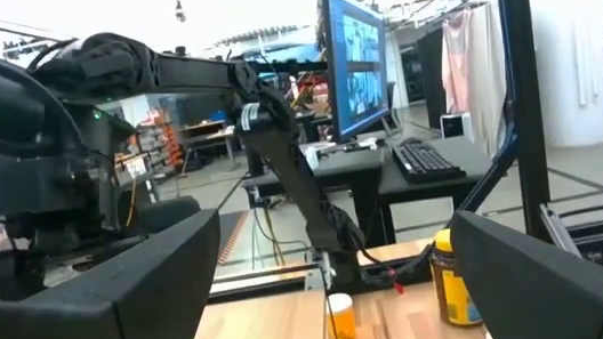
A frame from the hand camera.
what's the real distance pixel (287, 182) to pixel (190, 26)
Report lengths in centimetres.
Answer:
424.8 cm.
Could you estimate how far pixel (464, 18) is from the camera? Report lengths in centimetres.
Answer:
401.5 cm.
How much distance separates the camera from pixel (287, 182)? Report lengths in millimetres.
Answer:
592 mm.
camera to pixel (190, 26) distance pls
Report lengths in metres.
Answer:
4.274 m.
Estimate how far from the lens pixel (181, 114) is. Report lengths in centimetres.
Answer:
488.0 cm.
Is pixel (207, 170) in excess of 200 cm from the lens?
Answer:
Yes.
